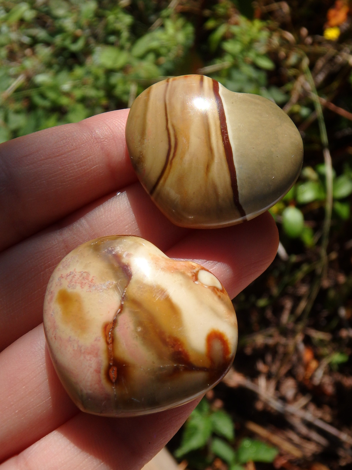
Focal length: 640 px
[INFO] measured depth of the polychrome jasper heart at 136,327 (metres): 0.11
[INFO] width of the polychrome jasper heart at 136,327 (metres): 0.04
